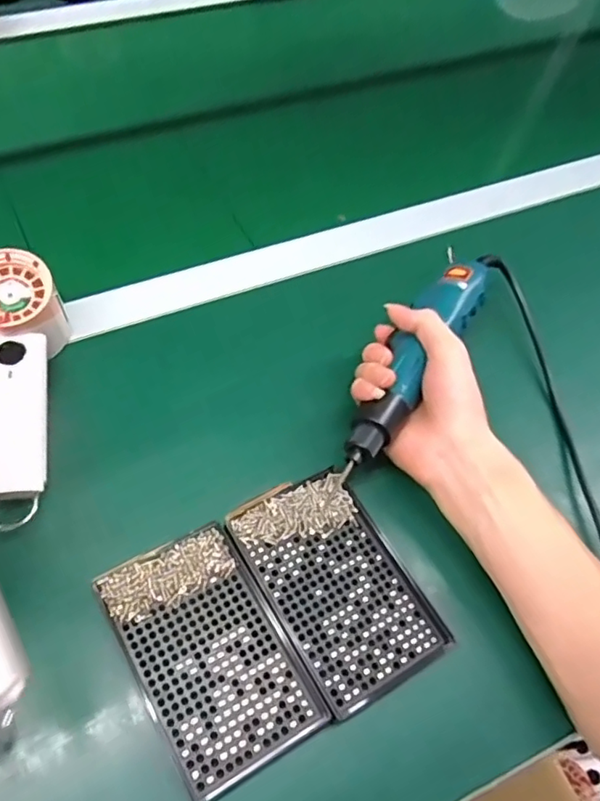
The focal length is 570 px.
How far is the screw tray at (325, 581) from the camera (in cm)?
35.9
